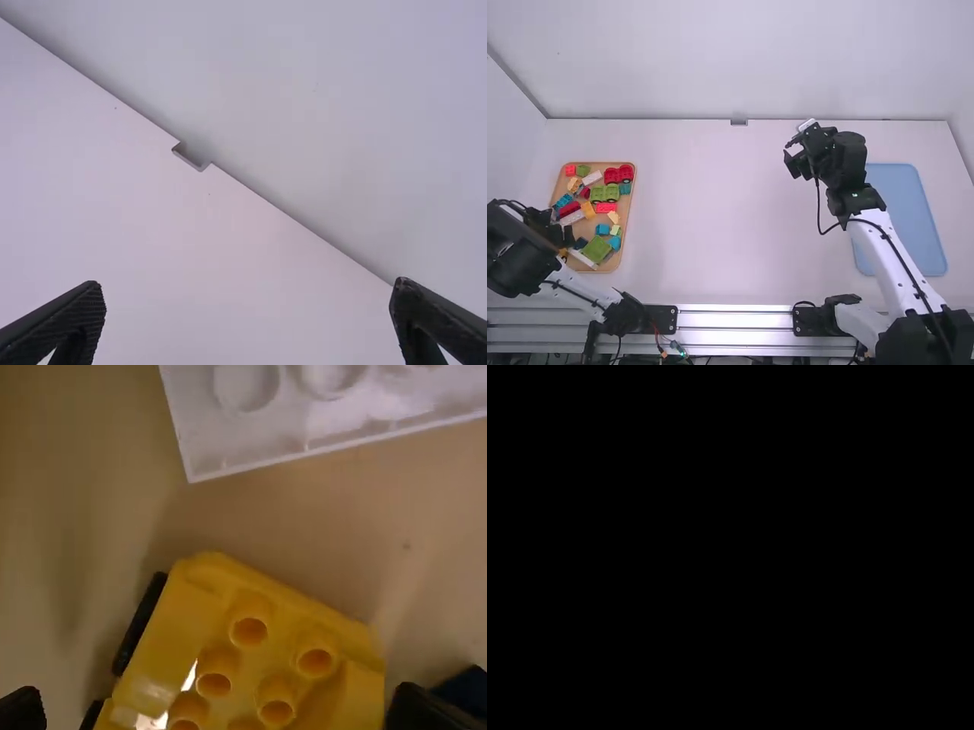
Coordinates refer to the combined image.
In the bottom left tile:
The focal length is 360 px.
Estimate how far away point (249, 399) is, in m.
0.068
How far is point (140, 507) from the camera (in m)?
0.090
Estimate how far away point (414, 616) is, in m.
0.099
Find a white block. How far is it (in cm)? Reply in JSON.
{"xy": [337, 398], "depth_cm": 6.8}
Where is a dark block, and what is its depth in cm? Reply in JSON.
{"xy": [471, 695], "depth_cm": 10.2}
